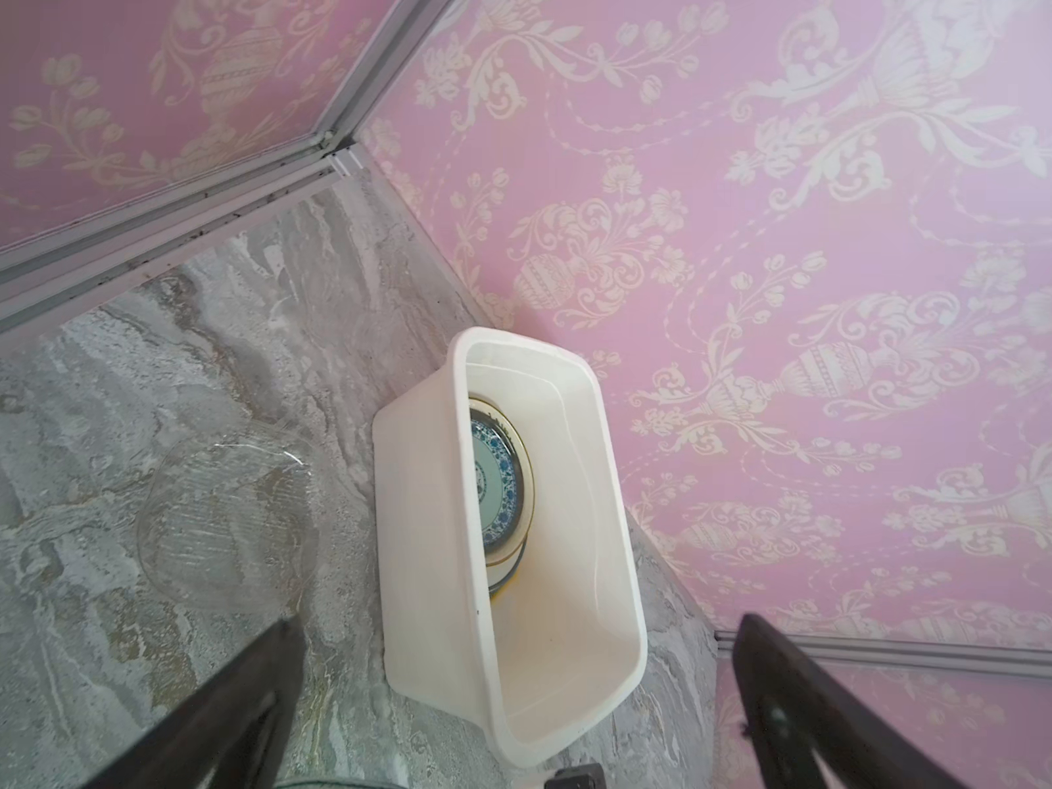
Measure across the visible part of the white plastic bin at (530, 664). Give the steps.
Actual size ≈ 26.8 cm
Opposite edges: (378, 553), (629, 540)
Size in the image = √((629 − 378)² + (553 − 540)²) = 251 px
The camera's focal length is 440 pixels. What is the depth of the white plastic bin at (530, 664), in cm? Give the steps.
Depth = focal length × actual size ÷ size in the image = 440 × 26.8 ÷ 251 = 47.0 cm
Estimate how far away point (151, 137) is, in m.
0.372
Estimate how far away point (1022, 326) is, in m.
0.472
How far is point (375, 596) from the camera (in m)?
0.452
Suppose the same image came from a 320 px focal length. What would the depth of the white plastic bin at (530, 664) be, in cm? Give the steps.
Depth = focal length × actual size ÷ size in the image = 320 × 26.8 ÷ 251 = 34.2 cm
